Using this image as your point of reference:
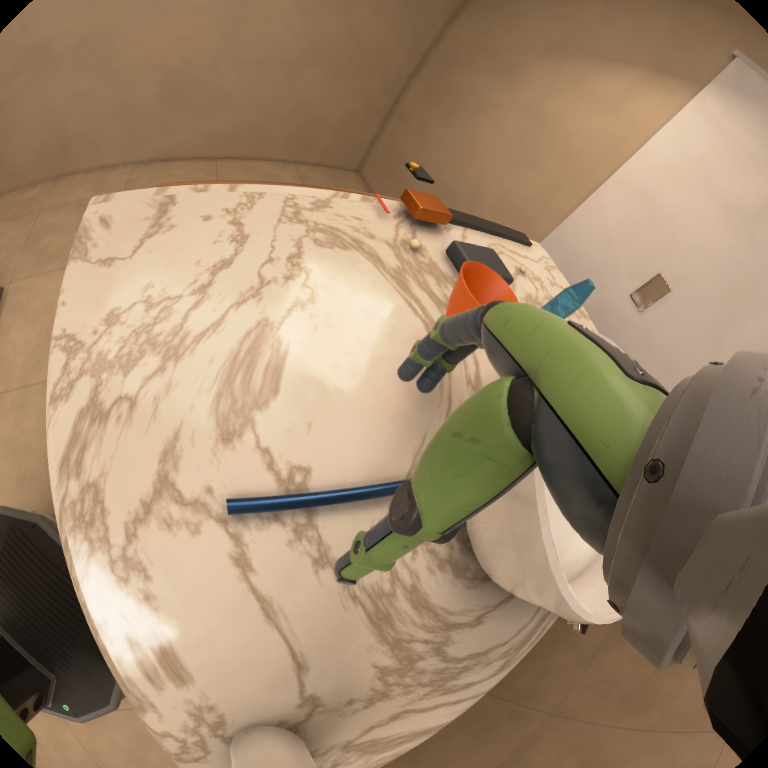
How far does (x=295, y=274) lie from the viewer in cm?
35.9

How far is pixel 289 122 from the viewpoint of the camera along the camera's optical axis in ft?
5.09

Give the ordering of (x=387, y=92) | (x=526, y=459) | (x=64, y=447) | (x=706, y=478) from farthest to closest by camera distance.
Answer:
(x=387, y=92)
(x=64, y=447)
(x=526, y=459)
(x=706, y=478)

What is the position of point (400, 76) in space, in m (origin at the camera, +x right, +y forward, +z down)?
(0.115, 1.432, -2.140)

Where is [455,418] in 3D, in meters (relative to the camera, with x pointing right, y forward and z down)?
(0.020, 0.088, 0.010)

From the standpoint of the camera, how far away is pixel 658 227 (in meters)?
0.71

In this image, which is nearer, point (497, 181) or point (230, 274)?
point (230, 274)

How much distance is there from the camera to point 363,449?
30.3 centimetres

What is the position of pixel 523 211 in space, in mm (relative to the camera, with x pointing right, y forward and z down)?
(652, 1214, -806)

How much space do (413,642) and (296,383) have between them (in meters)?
0.28

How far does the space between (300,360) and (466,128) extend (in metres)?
1.80

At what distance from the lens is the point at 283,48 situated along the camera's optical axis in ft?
3.30

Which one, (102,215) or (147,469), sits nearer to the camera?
(147,469)

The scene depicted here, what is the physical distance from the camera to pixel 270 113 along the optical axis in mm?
1427

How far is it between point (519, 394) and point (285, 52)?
7.479 ft

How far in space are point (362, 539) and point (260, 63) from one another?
7.529 ft

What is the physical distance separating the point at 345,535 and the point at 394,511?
0.18 meters

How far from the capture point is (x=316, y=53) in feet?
3.65

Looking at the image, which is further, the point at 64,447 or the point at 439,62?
the point at 439,62

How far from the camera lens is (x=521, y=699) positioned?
0.57 m

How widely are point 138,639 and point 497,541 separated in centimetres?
31.7

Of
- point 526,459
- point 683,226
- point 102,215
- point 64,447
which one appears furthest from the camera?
point 683,226

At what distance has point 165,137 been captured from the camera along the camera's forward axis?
47.64 inches
